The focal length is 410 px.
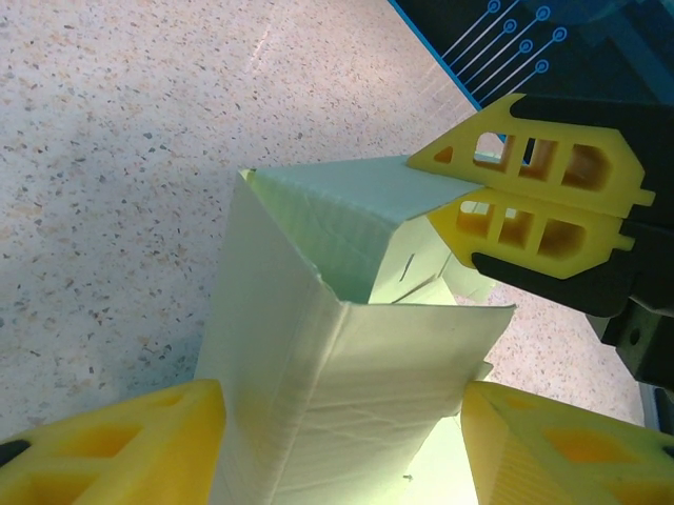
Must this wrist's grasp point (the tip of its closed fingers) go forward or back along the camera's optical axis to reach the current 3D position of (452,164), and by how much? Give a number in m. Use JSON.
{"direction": "forward", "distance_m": 0.026}

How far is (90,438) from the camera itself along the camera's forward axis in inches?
2.72

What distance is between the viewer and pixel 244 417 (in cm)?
8.9

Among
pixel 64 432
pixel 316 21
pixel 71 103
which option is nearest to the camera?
pixel 64 432

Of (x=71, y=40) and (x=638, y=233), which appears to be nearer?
(x=638, y=233)

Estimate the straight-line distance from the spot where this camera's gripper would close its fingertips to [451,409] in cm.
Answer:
2.6

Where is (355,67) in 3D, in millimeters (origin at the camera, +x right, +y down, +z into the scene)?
(18, -181, 401)

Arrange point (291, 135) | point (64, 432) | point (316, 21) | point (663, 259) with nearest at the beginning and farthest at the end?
1. point (64, 432)
2. point (663, 259)
3. point (291, 135)
4. point (316, 21)

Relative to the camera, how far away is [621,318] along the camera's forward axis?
0.451 ft

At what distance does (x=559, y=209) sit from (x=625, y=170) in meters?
0.016

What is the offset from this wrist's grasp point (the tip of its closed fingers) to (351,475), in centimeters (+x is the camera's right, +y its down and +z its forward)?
(0.2, 1.8, 0.2)

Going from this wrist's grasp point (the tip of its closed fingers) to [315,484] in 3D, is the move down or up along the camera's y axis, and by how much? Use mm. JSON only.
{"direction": "down", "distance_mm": 18}

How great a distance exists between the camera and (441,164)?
0.396 ft

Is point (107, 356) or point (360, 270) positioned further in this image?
point (107, 356)

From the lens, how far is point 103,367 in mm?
143

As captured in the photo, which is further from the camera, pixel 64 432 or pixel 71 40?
pixel 71 40

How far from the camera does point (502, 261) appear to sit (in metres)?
0.116

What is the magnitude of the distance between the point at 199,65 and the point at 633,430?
274mm

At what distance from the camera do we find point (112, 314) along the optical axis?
0.153 metres

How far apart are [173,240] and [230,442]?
0.366ft

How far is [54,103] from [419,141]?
31.3 centimetres

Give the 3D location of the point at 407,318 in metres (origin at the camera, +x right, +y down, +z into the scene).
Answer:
(0.012, 0.012, 0.073)

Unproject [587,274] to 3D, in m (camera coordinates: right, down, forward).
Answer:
(0.064, 0.006, 0.105)

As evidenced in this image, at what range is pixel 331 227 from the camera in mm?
85

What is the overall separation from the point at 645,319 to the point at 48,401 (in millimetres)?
189

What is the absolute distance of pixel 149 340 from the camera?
0.514 ft

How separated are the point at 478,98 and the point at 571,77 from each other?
129 millimetres
